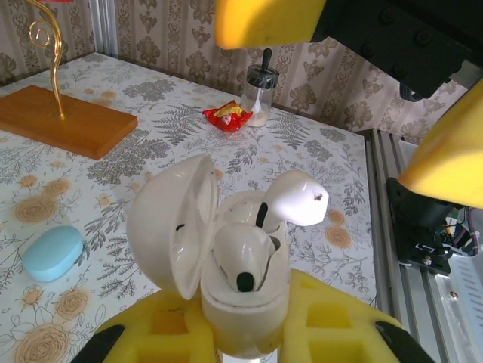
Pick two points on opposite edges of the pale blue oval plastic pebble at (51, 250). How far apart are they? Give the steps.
True span ≈ 4.6 cm
Edge pixels: (38, 237), (69, 269)
Apparent span = √((69 - 38)² + (269 - 237)²) = 45 px
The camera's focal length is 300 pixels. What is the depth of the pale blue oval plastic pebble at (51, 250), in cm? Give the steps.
Distance from the camera = focal length · true span / apparent span = 300 · 4.6 / 45 = 30.7 cm
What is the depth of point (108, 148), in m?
0.465
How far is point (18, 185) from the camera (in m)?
0.381
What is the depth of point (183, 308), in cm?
6.7
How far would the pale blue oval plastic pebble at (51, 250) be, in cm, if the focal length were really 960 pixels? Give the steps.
Distance from the camera = focal length · true span / apparent span = 960 · 4.6 / 45 = 98.1 cm
